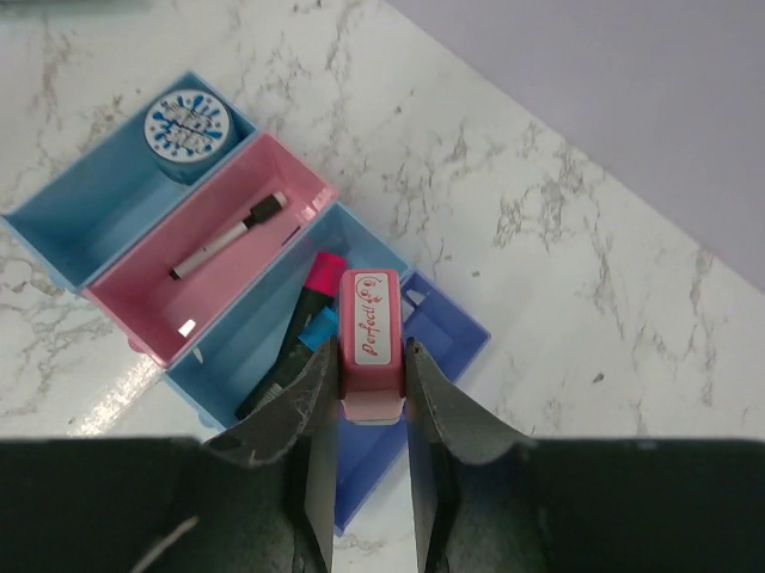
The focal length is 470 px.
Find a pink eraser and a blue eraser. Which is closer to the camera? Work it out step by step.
Pink eraser: pixel (373, 393), depth ≈ 13.7 cm
Blue eraser: pixel (189, 131), depth ≈ 32.8 cm
Comparison: 13.7 < 32.8
Answer: pink eraser
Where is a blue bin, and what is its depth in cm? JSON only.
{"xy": [115, 193], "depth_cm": 36.7}
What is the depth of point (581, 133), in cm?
43.8
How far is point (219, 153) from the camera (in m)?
0.328
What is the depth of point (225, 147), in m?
0.330
